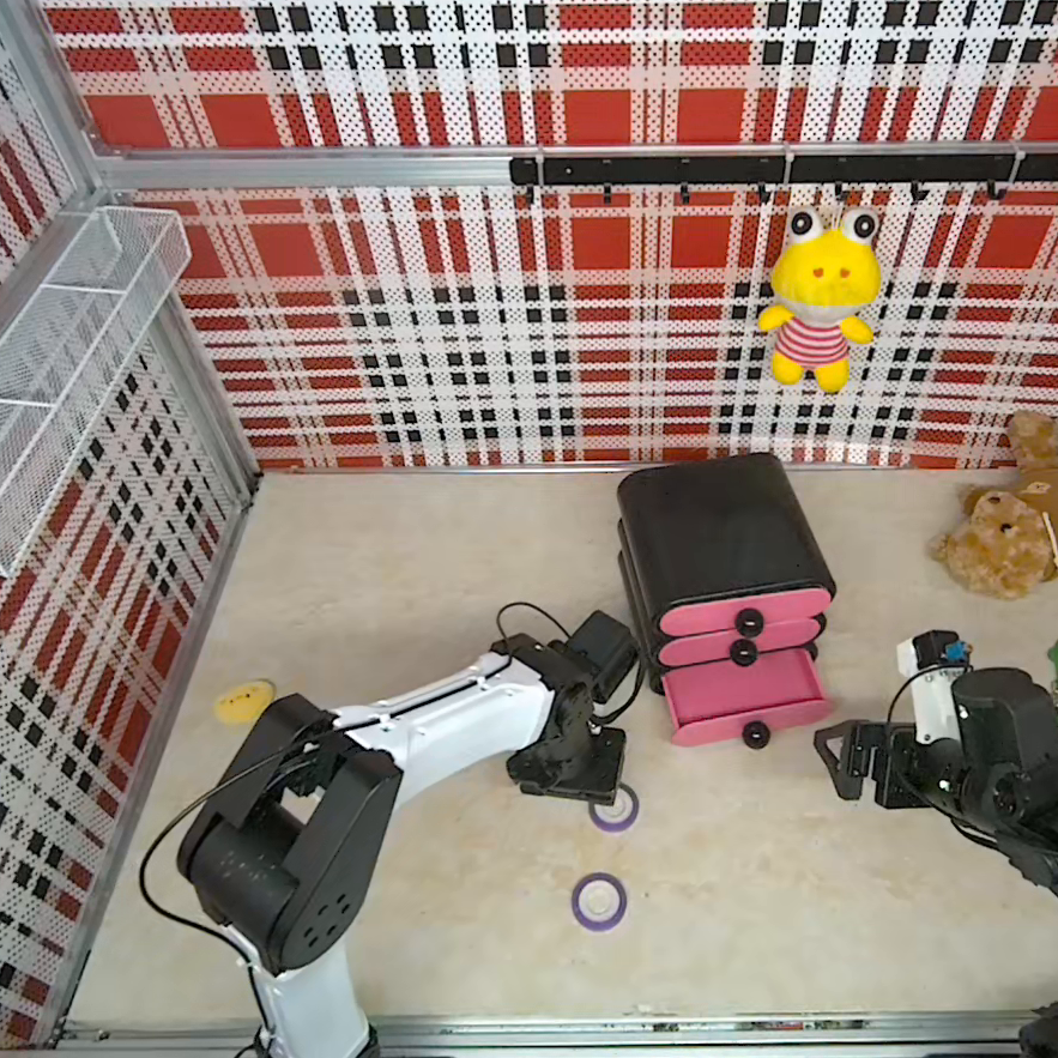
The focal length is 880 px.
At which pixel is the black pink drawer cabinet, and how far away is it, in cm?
(729, 573), 92.4 cm
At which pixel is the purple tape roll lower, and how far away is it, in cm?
(599, 899), 86.6 cm
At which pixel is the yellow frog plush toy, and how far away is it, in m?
(823, 283), 0.936 m
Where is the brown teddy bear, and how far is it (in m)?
(1004, 540), 1.045 m
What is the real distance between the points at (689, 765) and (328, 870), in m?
0.536
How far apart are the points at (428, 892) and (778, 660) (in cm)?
43.5
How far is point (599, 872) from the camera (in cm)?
88.5
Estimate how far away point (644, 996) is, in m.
0.812
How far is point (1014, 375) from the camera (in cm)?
117.0
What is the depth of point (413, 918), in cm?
85.5
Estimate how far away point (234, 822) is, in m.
0.494
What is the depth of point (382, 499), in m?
1.231
